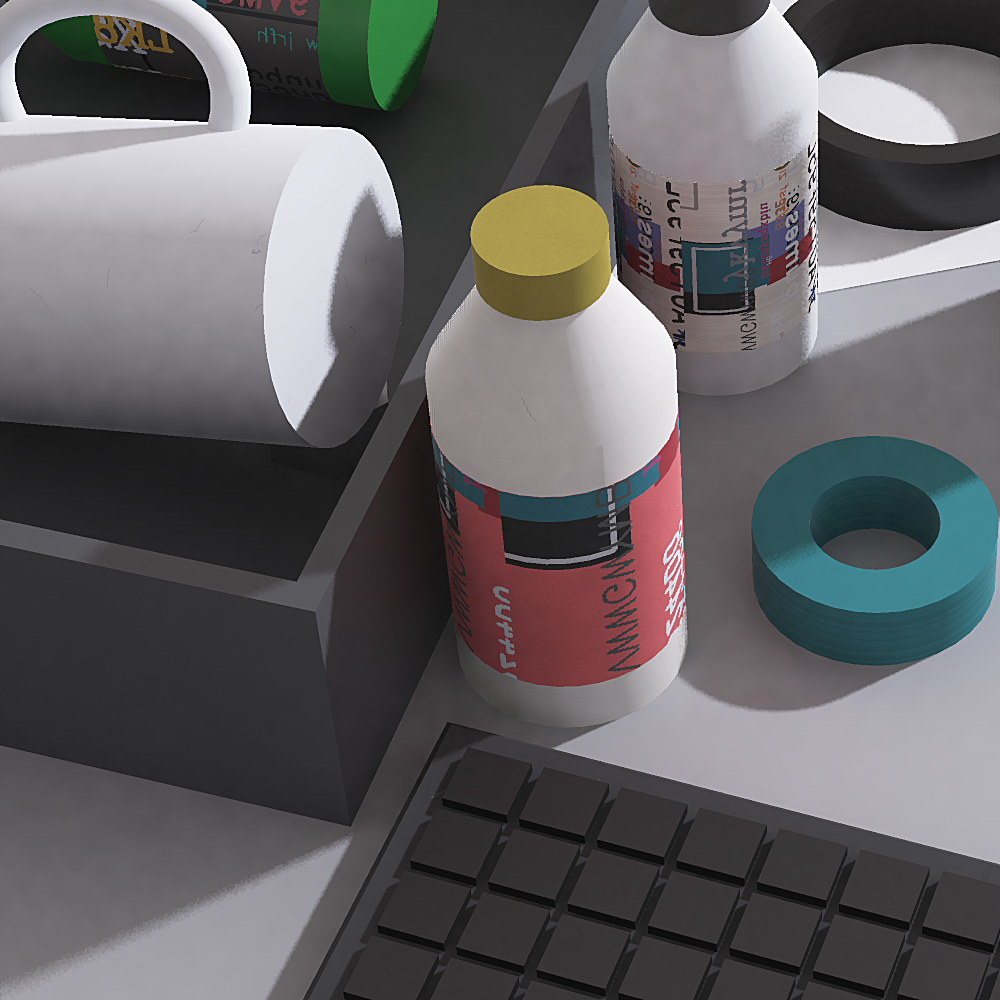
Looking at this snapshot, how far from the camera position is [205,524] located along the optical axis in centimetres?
82.1

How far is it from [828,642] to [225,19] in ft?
0.867

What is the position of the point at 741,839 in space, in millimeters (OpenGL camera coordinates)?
(54, -76, -720)

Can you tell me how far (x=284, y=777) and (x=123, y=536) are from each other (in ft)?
0.337

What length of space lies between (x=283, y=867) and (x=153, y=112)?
28.4 centimetres

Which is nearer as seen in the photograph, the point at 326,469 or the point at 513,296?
the point at 513,296

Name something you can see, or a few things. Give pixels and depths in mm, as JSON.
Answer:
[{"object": "bottle", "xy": [558, 470], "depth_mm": 707}]

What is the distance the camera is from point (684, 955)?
699 mm

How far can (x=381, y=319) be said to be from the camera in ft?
2.675

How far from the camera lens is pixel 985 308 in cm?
86.2

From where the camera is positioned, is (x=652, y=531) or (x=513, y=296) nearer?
(x=513, y=296)

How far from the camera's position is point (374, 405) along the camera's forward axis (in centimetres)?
81.6

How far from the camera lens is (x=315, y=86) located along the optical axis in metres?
0.909

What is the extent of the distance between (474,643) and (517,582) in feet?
0.112

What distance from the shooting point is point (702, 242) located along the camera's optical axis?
807mm

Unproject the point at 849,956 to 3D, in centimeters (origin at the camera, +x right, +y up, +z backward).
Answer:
(7.6, -9.9, -69.6)

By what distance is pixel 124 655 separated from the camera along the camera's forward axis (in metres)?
0.734

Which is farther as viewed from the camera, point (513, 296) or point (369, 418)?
point (369, 418)
